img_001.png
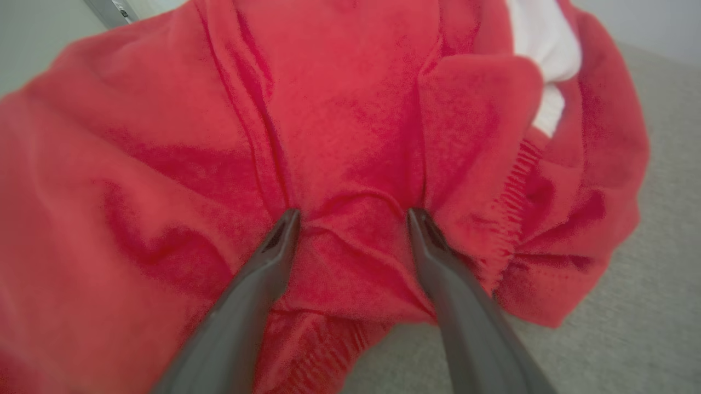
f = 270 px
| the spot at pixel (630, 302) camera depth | 84 millimetres |
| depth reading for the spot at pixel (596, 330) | 82 millimetres |
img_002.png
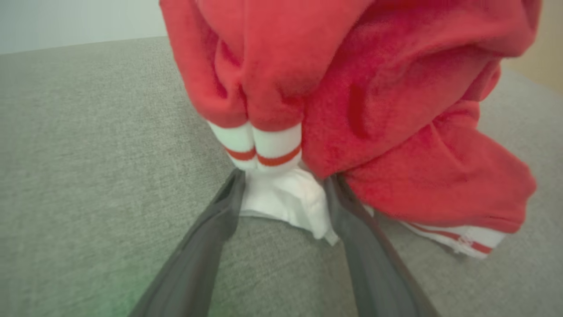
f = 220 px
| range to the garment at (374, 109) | 76 millimetres |
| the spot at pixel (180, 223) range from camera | 85 millimetres |
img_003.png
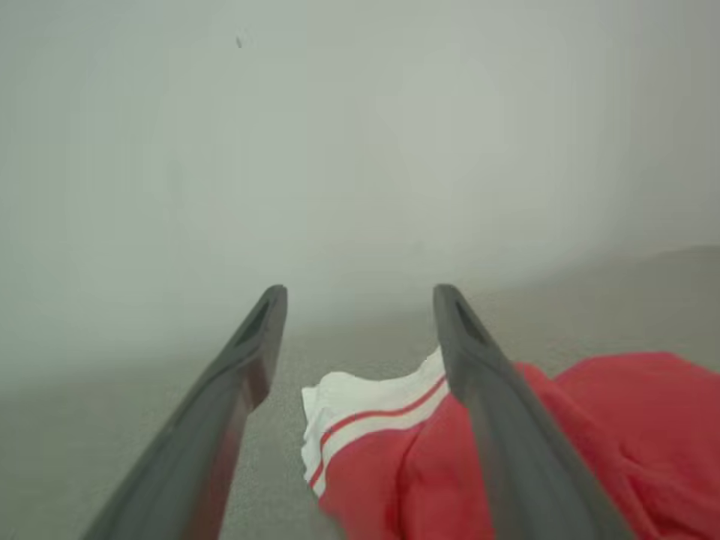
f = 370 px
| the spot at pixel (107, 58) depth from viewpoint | 314 millimetres |
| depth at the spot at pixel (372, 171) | 425 millimetres |
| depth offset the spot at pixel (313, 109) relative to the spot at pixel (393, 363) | 87 millimetres |
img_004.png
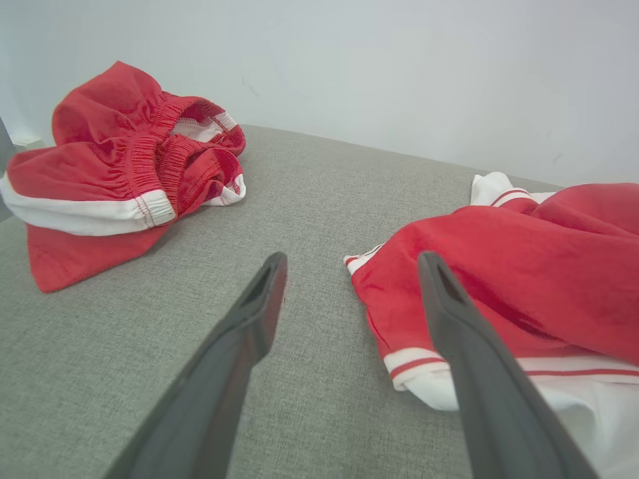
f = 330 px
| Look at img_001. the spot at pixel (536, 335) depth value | 82 millimetres |
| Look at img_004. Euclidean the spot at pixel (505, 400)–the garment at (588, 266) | 151 millimetres |
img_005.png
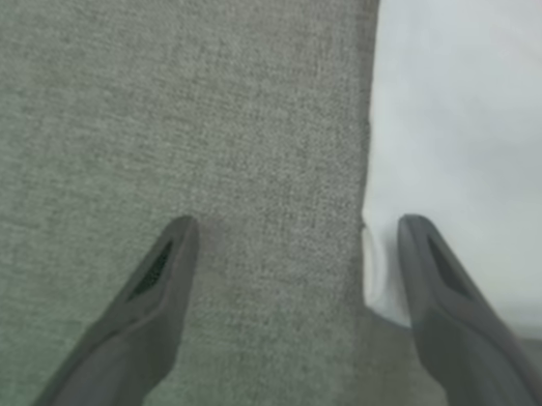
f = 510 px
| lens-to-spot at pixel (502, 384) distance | 66 millimetres |
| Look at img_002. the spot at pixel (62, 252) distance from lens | 70 millimetres |
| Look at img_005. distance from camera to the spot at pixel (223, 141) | 107 millimetres |
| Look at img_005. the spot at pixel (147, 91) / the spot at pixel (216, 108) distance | 15 millimetres |
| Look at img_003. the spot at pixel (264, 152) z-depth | 384 millimetres |
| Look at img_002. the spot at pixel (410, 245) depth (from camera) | 98 millimetres |
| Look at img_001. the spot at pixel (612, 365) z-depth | 78 millimetres |
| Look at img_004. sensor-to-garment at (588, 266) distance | 158 millimetres |
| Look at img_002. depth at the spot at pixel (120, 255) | 74 millimetres |
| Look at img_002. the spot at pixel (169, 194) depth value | 91 millimetres |
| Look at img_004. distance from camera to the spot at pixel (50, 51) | 692 millimetres |
